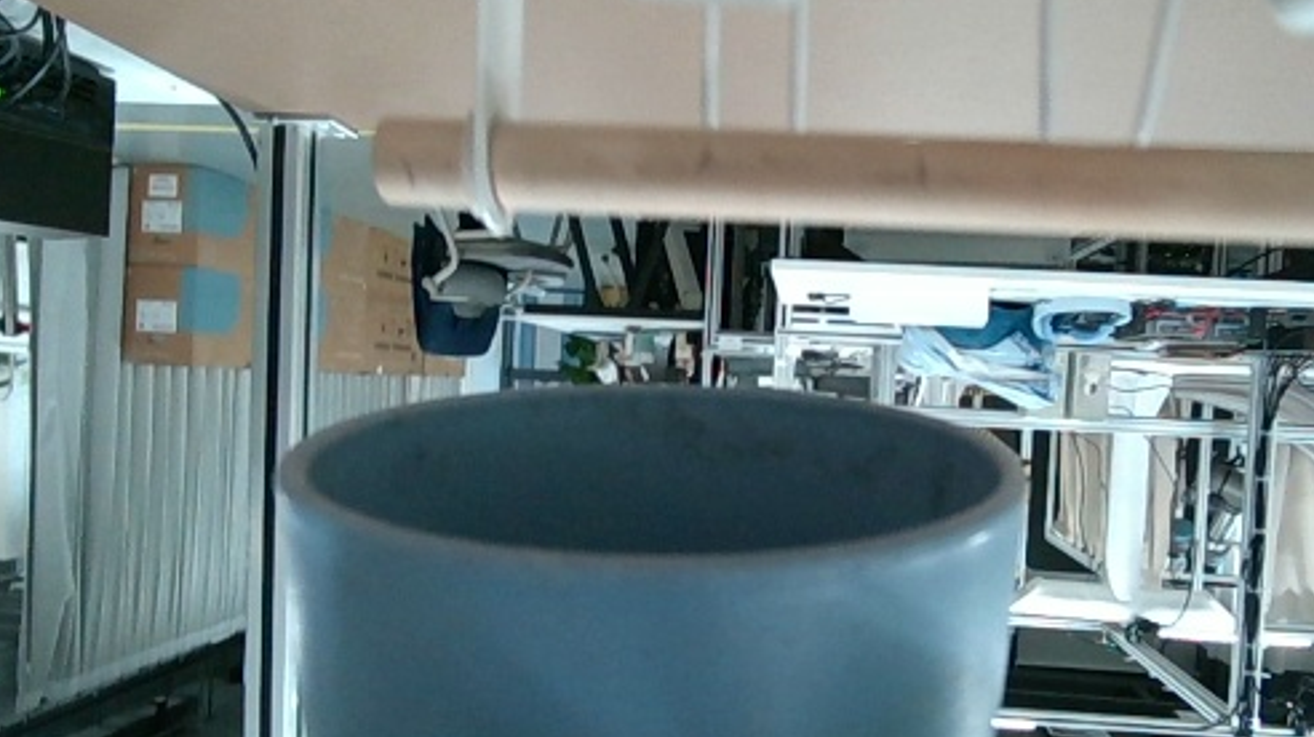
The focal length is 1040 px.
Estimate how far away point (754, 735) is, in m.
0.098
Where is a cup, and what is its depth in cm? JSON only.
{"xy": [658, 647], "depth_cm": 9.4}
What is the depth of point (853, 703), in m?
0.102
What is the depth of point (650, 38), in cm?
61.0
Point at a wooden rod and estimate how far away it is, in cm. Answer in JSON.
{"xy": [823, 180], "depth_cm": 15.4}
